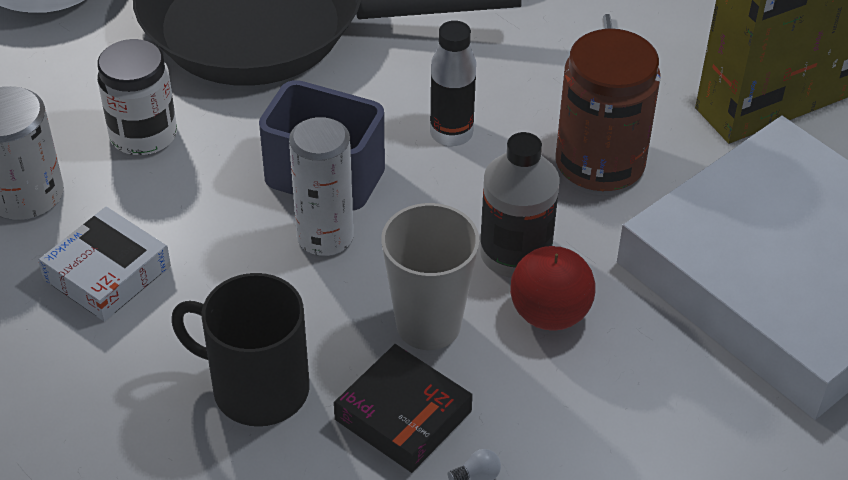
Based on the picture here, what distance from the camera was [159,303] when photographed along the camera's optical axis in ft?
4.49

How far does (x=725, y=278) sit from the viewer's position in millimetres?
1325

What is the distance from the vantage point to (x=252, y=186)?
1.47 meters

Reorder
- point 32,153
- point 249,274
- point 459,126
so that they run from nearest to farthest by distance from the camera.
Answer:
point 249,274 < point 32,153 < point 459,126

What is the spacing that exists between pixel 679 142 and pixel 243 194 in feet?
1.43

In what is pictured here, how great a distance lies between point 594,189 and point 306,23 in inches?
14.96

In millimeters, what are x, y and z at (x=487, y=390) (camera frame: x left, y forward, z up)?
(-55, 1307, -130)

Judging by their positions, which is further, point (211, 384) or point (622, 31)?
point (622, 31)

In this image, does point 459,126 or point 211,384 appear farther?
point 459,126

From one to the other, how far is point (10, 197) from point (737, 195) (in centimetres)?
67.0

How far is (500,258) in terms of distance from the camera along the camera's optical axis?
137.8 centimetres

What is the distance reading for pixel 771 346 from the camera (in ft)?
4.21

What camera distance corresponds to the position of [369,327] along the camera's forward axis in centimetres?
135.2

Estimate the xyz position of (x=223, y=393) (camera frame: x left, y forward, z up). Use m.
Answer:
(0.167, 1.261, -0.128)

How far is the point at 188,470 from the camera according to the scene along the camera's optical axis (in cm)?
125.0

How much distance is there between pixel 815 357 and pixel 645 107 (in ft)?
0.92

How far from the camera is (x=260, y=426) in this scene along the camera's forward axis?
1.28 m
